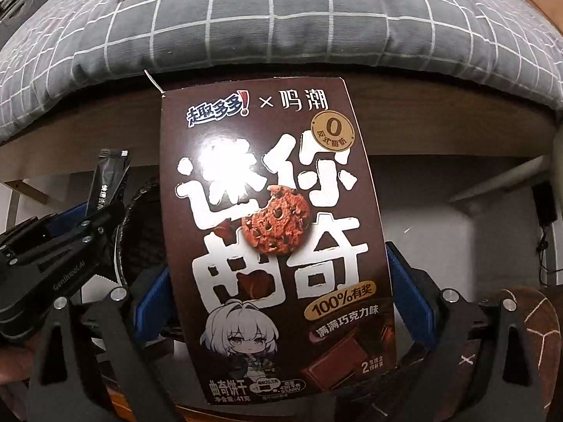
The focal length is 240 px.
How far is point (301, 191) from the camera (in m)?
0.094
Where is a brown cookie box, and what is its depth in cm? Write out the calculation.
Location: (274, 238)
Opposite edges: (256, 250), (303, 196)
Size in the image = √((303 - 256)² + (250 - 196)²) = 72 px
True size ≈ 2.7 cm
Depth = focal length · true size / size in the image = 240 · 2.7 / 72 = 9.0 cm
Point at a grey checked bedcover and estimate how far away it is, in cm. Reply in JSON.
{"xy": [320, 13], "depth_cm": 16.0}
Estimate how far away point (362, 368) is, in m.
0.079
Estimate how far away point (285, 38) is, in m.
0.166
